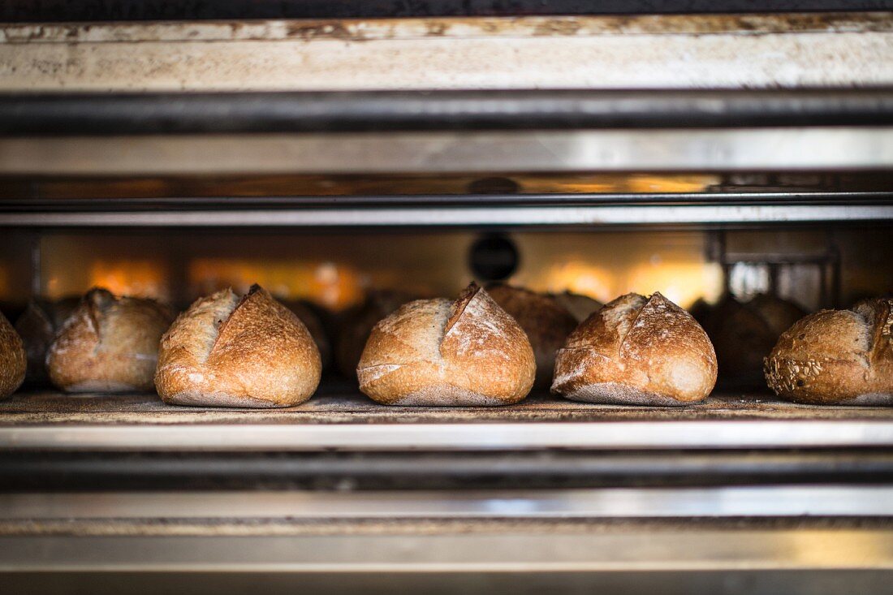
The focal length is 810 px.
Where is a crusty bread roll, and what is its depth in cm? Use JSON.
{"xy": [447, 355], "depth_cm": 78.8}
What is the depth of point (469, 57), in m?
0.672
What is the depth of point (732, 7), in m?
0.689
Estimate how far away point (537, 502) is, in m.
0.650
